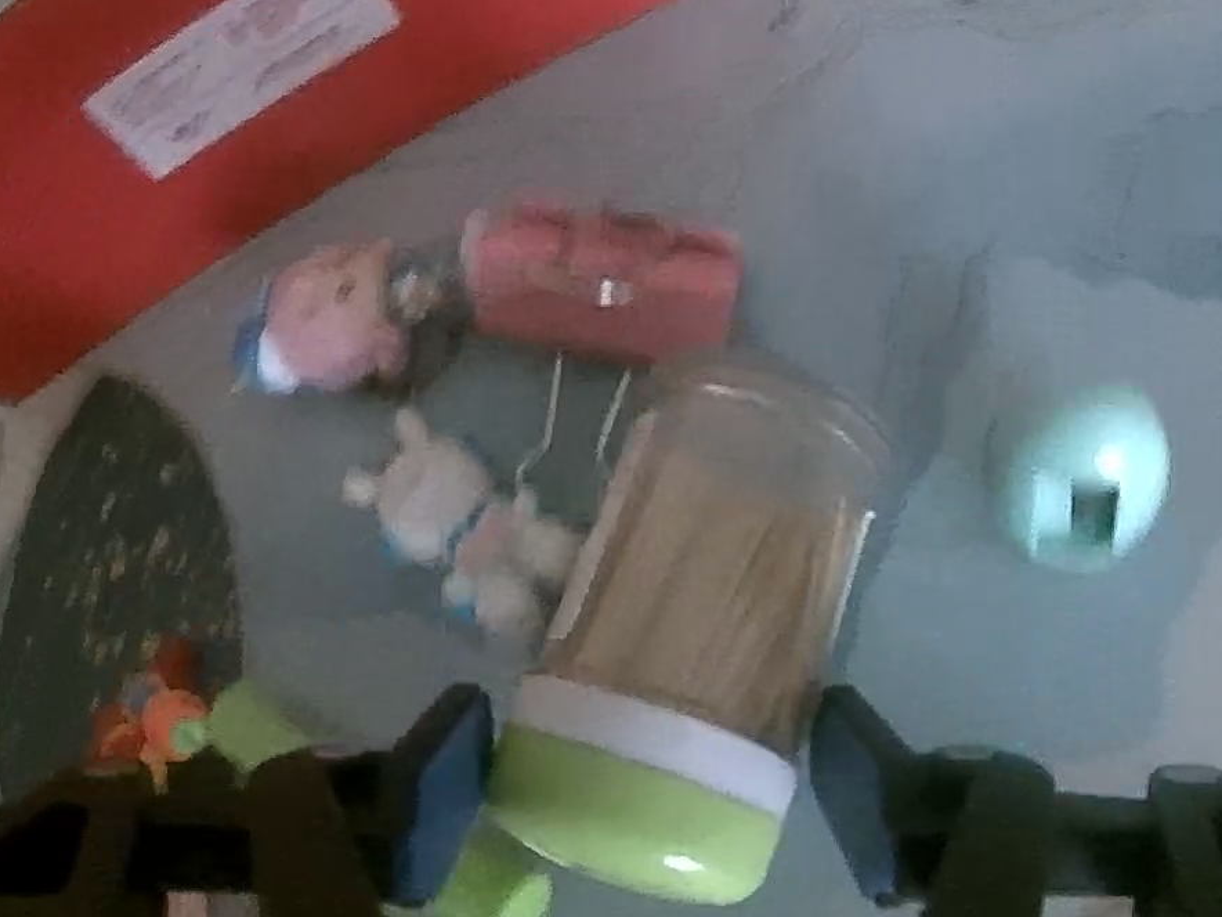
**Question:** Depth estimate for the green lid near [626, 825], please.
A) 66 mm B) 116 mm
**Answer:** B

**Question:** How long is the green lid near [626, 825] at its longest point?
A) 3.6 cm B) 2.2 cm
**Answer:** A

